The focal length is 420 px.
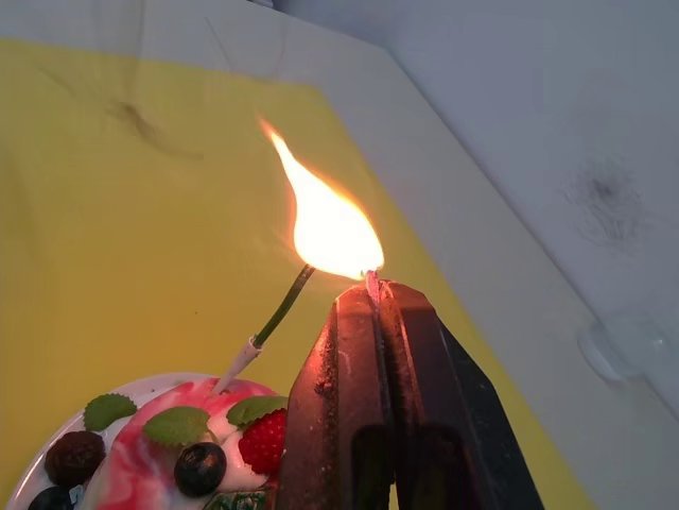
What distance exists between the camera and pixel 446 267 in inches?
17.20

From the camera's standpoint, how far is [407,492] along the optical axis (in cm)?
6.3

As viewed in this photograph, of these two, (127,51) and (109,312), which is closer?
(109,312)

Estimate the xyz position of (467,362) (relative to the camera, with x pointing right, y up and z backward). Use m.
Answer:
(0.022, -0.019, -0.071)

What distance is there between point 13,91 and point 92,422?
23.3 centimetres

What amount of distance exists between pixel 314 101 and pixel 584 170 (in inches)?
15.27

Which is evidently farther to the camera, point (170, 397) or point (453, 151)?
point (453, 151)

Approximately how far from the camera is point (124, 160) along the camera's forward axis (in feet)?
0.931

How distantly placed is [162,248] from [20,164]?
9.4cm

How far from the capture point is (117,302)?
0.729 ft

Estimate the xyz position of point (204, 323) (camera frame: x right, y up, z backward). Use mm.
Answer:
(-80, -42, -242)

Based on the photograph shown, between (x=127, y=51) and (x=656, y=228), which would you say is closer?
(x=127, y=51)

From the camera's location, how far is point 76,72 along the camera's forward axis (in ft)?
1.018

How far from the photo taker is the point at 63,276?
215mm

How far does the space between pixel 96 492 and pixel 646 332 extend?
1.826 ft

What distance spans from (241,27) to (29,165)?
372 millimetres

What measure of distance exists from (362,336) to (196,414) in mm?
90

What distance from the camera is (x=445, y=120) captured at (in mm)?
721

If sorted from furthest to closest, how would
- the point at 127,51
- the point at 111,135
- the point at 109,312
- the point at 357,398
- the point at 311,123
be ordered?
the point at 311,123 > the point at 127,51 > the point at 111,135 > the point at 109,312 > the point at 357,398

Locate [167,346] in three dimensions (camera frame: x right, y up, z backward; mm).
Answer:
(-94, -51, -222)

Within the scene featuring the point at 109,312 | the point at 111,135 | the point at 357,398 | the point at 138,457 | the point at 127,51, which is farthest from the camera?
the point at 127,51

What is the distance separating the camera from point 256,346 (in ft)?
0.476

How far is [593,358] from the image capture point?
487 mm
